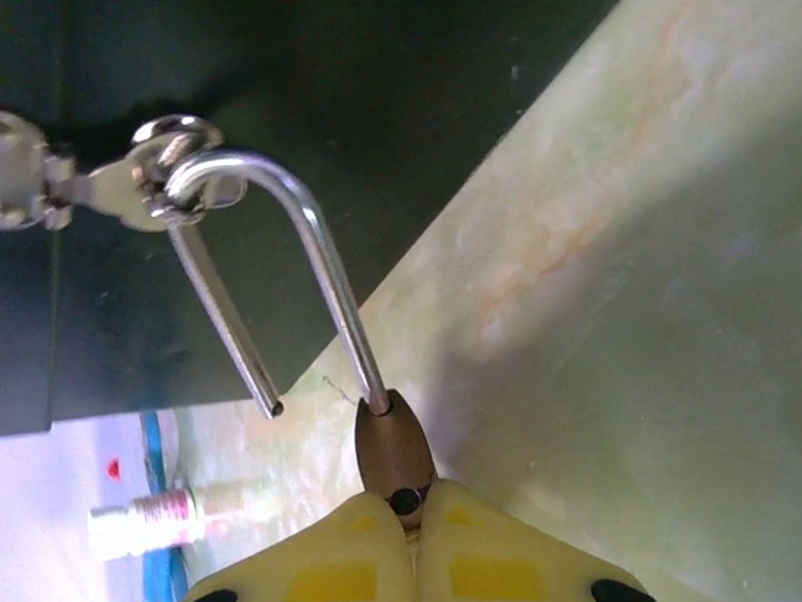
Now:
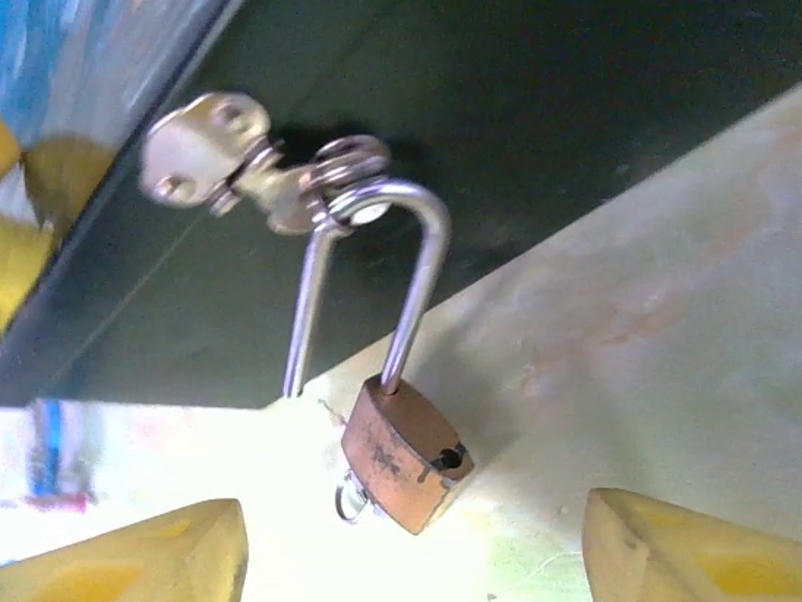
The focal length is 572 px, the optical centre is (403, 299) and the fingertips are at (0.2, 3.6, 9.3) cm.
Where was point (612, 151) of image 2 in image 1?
[497, 54]
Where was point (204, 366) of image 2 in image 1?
[194, 367]
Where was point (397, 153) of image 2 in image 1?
[219, 119]
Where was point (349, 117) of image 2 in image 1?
[139, 100]
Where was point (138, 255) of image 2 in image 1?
[33, 283]
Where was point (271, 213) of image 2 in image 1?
[118, 214]
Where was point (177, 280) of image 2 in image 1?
[97, 297]
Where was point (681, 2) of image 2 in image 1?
out of view
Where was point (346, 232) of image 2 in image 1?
[191, 220]
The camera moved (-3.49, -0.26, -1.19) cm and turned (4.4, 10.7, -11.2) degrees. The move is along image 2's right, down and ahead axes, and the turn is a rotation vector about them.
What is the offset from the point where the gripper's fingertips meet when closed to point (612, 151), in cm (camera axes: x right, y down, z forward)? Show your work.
In image 1: (497, 54)
Lens distortion: small
Corrected for the turn = (497, 54) rotated by (-4.4, -10.7, 11.2) degrees = (428, 120)
Disparity in x = 428 - 612 = -184 px
Pixels from centre = 428 - 403 = 25 px
Depth = (focal length * move right - pixels from centre * move ahead) / disparity = (572 * (-3.49) - 25 * (-1.19)) / (-184) = (-1996.28 - (-29.75)) / (-184) = -1966.53 / (-184) = 10.7 cm
Right of the camera = (x - centre x) * depth / focal length = (612 - 403) * 10.7 / 572 = 3.9 cm
Down from the camera = (y - centre y) * depth / focal length = (151 - 299) * 10.7 / 572 = -2.8 cm
From the fingertips = (right, down, depth) - fingertips = (3.9, -2.8, 10.7) - (0.2, 3.6, 9.3) = (3.7, -6.4, 1.4) cm
Between the fingers? no
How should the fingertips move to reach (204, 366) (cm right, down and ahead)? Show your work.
In image 1: (194, 367)
Lens distortion: small
Corrected for the turn = (194, 367) rotated by (-4.4, -10.7, 11.2) degrees = (45, 363)
Disparity in x = 45 - 204 = -159 px
Pixels from centre = 45 - 403 = -358 px
Depth = (focal length * move right - pixels from centre * move ahead) / disparity = (572 * (-3.49) - (-358) * (-1.19)) / (-159) = (-1996.28 - 426.02) / (-159) = -2422.3 / (-159) = 15.2 cm
Right of the camera = (x - centre x) * depth / focal length = (204 - 403) * 15.2 / 572 = -5.3 cm
Down from the camera = (y - centre y) * depth / focal length = (366 - 299) * 15.2 / 572 = 1.8 cm
From the fingertips = (right, down, depth) - fingertips = (-5.3, 1.8, 15.2) - (0.2, 3.6, 9.3) = (-5.5, -1.8, 5.9) cm
Between the fingers? no
